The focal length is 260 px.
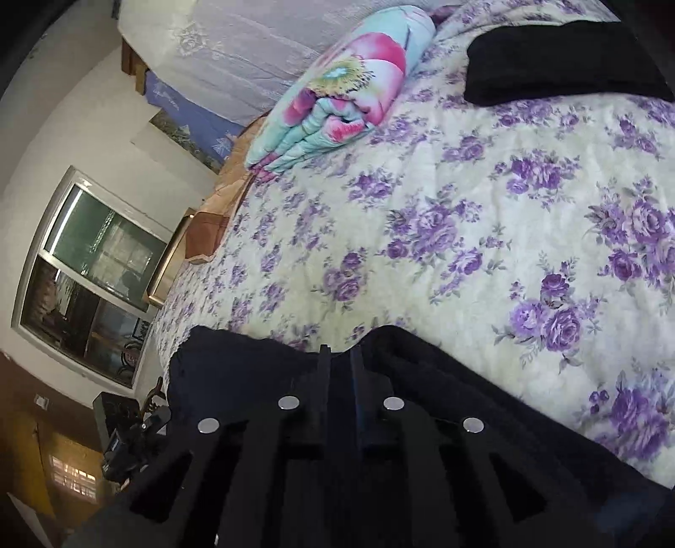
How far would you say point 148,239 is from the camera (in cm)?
137.1

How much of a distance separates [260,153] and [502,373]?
575 millimetres

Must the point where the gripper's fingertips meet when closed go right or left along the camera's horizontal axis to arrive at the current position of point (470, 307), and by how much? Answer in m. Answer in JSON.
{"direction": "right", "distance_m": 0.074}

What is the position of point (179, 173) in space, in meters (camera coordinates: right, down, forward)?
(-1.055, -0.747, 1.352)

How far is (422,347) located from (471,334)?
0.029 metres

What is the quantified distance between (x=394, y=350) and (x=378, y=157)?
0.218 metres

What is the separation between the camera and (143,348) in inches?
56.43

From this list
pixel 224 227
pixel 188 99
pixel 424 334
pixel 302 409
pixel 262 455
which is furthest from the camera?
pixel 188 99

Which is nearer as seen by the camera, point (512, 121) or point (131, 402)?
point (512, 121)

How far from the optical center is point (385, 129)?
281mm

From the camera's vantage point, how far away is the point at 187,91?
0.720 meters

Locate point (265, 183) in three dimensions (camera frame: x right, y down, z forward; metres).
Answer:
(-0.179, -0.254, 0.579)

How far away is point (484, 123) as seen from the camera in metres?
0.182

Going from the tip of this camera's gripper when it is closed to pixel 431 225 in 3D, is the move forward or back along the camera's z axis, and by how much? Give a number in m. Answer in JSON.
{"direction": "forward", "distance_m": 0.053}

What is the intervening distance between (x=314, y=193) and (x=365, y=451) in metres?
0.302

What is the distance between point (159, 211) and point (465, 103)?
1.740 m

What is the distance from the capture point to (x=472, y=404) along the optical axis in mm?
96

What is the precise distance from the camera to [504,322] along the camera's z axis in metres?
0.116

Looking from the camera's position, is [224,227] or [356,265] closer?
[356,265]

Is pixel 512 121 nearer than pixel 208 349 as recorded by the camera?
Yes

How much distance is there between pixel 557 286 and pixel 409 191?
0.494 ft

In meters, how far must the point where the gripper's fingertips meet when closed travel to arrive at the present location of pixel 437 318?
0.063

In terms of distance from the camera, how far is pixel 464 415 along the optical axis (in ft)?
0.309

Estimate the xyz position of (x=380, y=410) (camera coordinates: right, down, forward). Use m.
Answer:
(0.013, 0.039, 0.075)

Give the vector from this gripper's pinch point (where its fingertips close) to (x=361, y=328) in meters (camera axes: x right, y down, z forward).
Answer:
(0.015, -0.006, 0.057)

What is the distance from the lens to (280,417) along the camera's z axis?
0.230ft

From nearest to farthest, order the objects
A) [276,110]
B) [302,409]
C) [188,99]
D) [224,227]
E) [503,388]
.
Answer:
[302,409]
[503,388]
[276,110]
[224,227]
[188,99]
